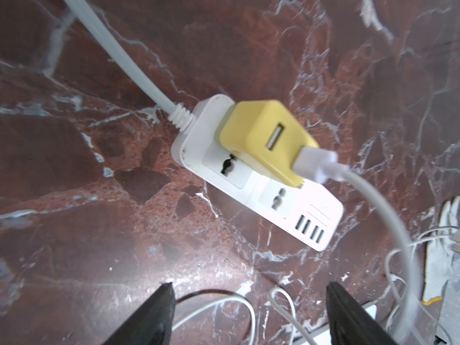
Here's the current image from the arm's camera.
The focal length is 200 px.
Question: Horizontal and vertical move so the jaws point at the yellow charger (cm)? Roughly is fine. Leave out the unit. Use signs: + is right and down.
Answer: 1, -6

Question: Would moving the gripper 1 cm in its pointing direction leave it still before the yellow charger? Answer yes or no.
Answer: Yes.

